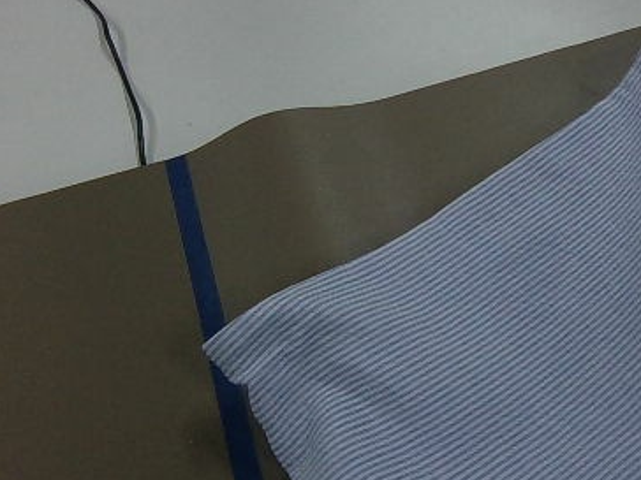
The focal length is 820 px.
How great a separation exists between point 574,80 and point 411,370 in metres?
0.178

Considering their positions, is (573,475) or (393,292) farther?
(393,292)

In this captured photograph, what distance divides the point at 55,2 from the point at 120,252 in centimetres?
34.7

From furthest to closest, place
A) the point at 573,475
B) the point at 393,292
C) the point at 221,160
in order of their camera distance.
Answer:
the point at 221,160
the point at 393,292
the point at 573,475

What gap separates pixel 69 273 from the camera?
1.217 ft

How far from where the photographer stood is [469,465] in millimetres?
295

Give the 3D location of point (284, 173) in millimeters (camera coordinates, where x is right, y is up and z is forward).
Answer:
(-16, 31, 384)

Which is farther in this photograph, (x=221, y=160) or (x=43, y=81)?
(x=43, y=81)

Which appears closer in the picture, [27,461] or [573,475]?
[573,475]

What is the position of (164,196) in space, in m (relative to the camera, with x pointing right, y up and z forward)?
(-0.071, 0.020, 0.389)

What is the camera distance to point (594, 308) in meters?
0.325

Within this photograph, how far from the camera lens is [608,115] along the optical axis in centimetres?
37.2

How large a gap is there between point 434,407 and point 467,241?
0.077 meters

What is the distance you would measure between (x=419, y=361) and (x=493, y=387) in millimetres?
30

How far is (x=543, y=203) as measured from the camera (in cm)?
35.4

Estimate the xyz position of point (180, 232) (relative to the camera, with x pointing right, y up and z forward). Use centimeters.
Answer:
(-6.2, 0.3, 37.5)

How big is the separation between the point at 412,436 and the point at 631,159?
6.47 inches

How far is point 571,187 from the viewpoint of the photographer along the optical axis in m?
0.357

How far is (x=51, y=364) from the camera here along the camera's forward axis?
1.137ft

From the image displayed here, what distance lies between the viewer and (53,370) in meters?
0.345

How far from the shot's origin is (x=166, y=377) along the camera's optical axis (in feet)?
1.102

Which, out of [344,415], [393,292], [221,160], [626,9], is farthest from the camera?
[626,9]

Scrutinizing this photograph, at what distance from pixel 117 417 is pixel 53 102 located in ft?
1.048
